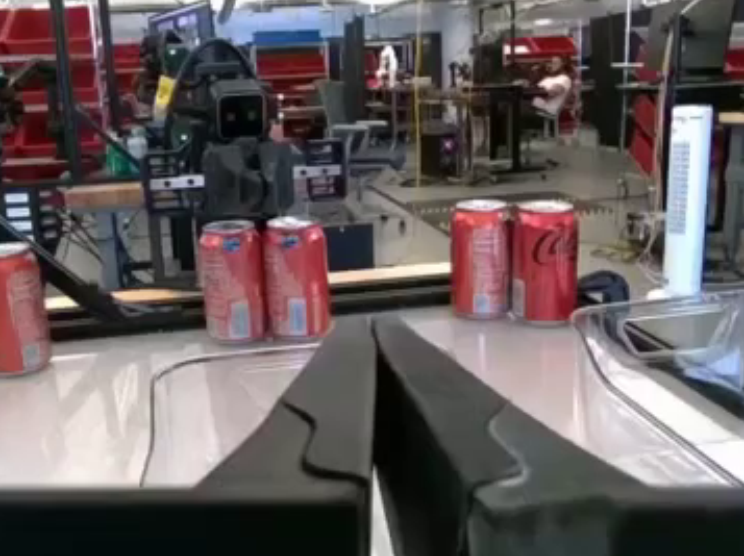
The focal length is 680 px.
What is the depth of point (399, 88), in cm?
469.3
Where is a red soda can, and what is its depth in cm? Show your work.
Pixel: (480, 236)
Edges: (451, 259), (509, 259)
Size in pixels = 509 - 451 = 58 px
Real size ≈ 6.1 cm
Distance = focal length · real size / size in pixels = 680 · 6.1 / 58 = 71.5 cm
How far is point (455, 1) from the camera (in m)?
4.826
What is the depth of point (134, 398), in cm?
58.0
